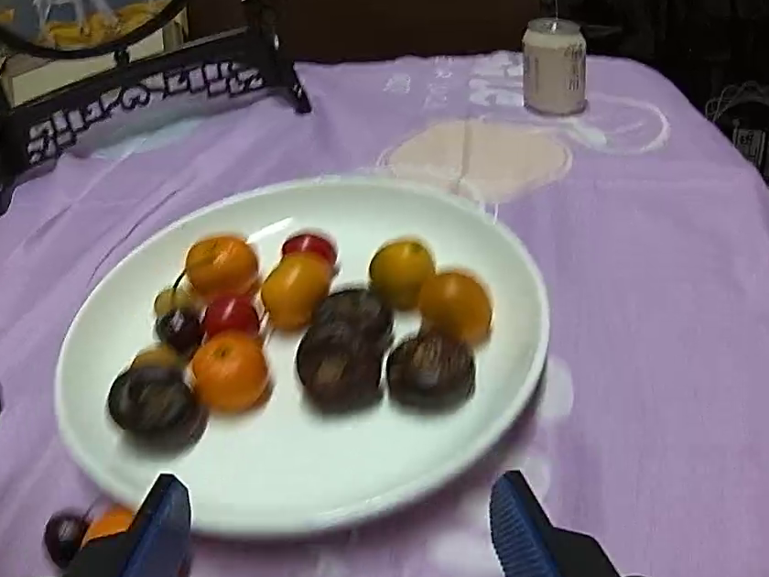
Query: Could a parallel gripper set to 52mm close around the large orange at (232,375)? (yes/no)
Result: yes
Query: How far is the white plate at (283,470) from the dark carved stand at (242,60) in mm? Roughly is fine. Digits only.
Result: 539
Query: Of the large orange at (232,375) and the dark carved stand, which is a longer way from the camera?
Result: dark carved stand
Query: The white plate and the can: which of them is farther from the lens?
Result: can
